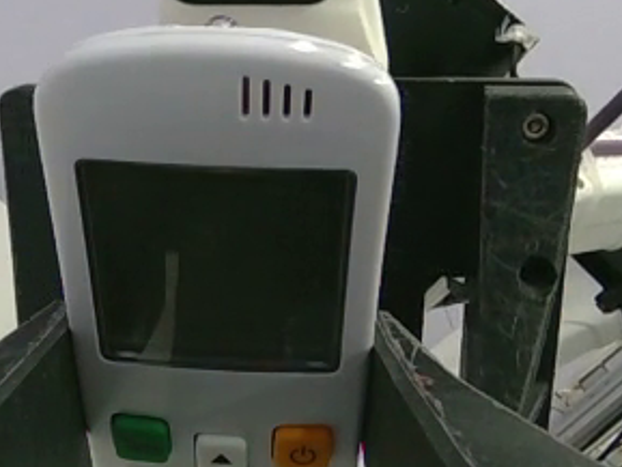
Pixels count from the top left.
Q: Is point x=584, y=54 at less than 40 centimeters from the camera? Answer yes or no.
A: No.
Q: How far away does point x=504, y=31 sit from the point where this was shot?
A: 27 centimeters.
Q: From the camera's point of view, is point x=448, y=186 or point x=590, y=420 farther away?
A: Point x=590, y=420.
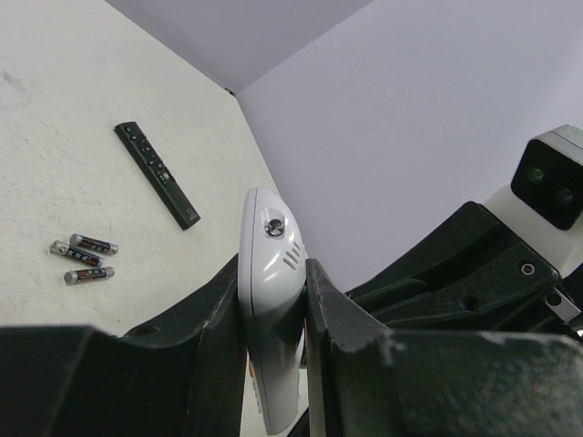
Q: Is point x=274, y=301 at less than 4 centimeters from the camera? Answer yes or no.
A: No.
Q: How far away does point x=219, y=120 sit from the point where this was shot?
A: 77 centimeters.
Q: From the camera's point of view, is point x=277, y=240 or point x=383, y=168 farther away?
A: Point x=383, y=168.
